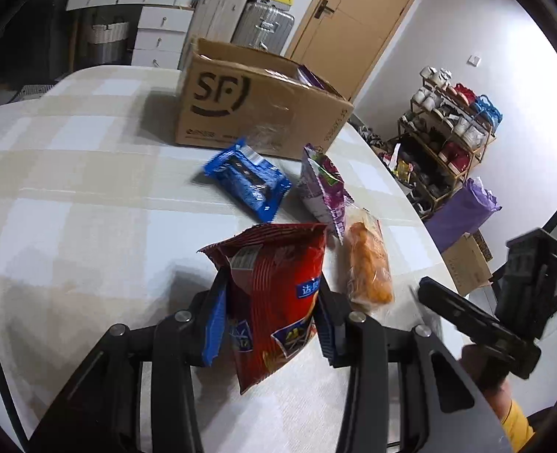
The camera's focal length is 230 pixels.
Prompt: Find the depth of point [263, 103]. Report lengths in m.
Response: 0.187 m

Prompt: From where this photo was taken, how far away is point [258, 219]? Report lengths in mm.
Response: 182 mm

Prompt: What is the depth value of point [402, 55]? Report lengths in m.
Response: 1.686 m

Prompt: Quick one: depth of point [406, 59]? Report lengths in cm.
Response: 166.0 cm

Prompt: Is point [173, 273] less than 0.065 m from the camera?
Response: no

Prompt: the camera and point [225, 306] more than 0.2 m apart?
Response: no

